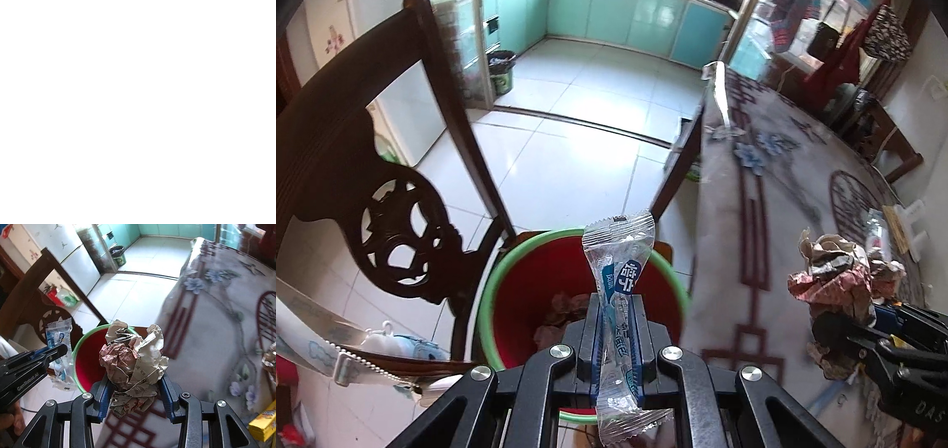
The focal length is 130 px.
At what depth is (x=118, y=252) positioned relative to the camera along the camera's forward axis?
1.48 m

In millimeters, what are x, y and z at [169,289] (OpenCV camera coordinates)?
(337, -501, 1277)

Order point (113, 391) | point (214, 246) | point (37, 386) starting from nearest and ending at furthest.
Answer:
1. point (113, 391)
2. point (214, 246)
3. point (37, 386)

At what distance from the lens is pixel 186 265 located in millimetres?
349

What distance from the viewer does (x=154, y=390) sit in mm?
102

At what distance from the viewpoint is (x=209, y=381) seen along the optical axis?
0.642 feet

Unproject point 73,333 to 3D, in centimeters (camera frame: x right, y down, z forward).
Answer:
(-28.3, -1.1, 50.0)

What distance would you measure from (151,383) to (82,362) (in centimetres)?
36.9

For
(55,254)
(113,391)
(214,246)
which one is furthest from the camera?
(55,254)

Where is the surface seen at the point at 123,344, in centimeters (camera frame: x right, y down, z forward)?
(-1.2, 0.7, 10.7)

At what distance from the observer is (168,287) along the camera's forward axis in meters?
1.30

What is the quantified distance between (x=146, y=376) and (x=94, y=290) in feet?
5.62

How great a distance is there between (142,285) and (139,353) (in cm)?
143.5

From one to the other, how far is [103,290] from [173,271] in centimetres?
93.4

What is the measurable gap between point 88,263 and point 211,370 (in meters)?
1.71

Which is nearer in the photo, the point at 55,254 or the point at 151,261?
the point at 55,254

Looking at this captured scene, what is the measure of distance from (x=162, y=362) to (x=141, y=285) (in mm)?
1428

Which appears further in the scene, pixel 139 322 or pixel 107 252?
pixel 107 252

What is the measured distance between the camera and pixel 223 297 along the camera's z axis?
263mm

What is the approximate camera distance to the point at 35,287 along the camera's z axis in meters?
0.31

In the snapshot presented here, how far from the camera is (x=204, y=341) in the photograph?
23.1 centimetres

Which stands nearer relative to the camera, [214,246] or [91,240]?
[214,246]

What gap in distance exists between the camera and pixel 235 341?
0.697ft
